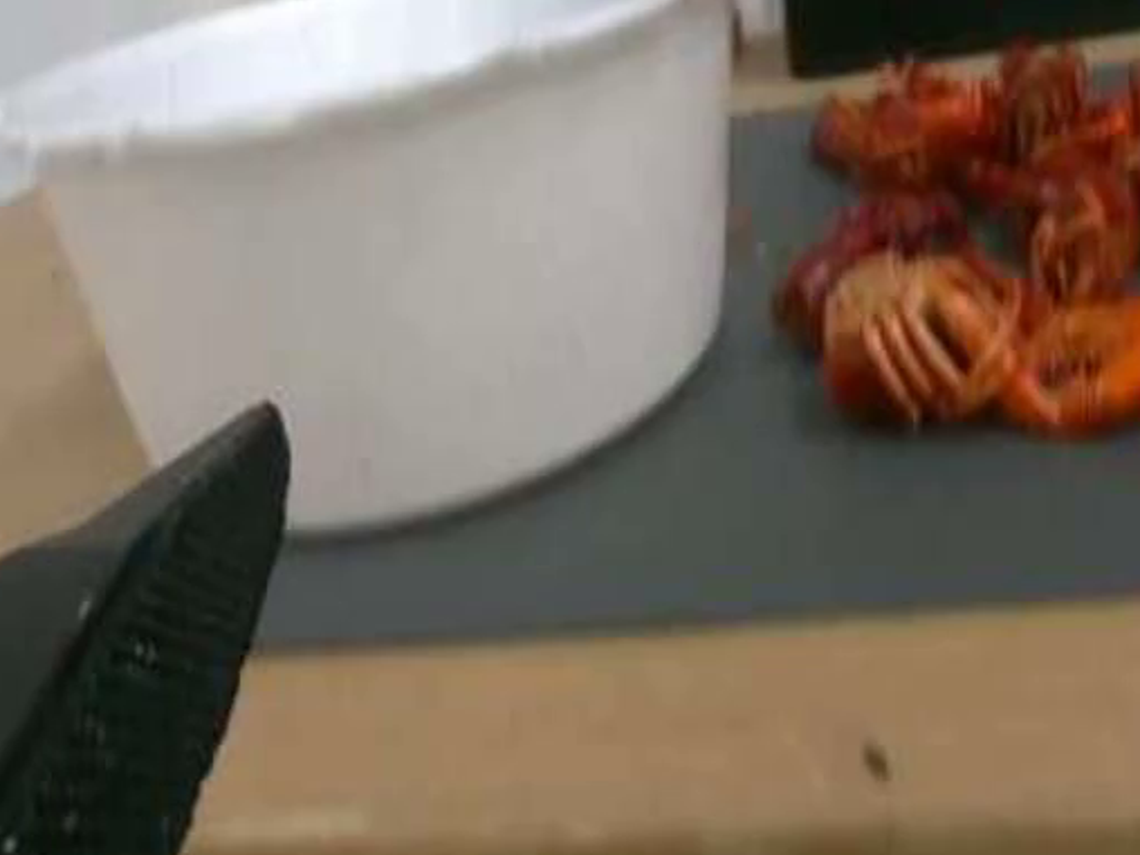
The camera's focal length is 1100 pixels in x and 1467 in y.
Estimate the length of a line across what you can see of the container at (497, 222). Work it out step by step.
Physical size ≈ 17.9 cm
Edges: (95, 319), (726, 167)
Apparent size = √((726 − 95)² + (319 − 167)²) = 649 px
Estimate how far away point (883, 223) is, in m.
0.350
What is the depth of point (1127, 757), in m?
0.198
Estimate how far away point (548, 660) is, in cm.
24.7
